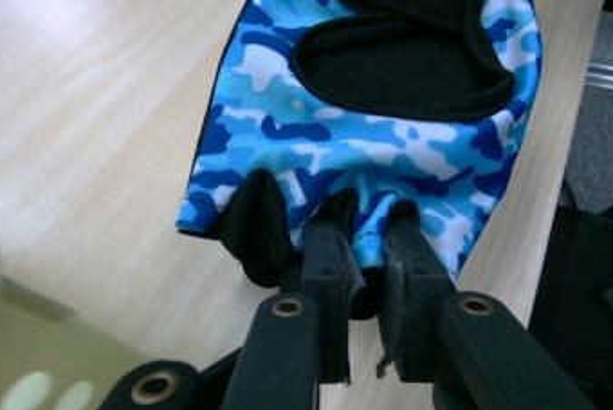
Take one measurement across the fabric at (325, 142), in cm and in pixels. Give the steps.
True span ≈ 7.2 cm
Opposite edges: (199, 142), (521, 142)
Span in pixels = 521 - 199 = 322 px
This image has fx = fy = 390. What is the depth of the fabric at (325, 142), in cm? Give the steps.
Distance = focal length * true span / span in pixels = 390 * 7.2 / 322 = 8.7 cm
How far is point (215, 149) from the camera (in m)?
0.086
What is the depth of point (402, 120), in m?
0.084
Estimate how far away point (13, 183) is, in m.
0.185
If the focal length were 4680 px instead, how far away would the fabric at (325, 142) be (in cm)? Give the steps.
Distance = focal length * true span / span in pixels = 4680 * 7.2 / 322 = 104.6 cm
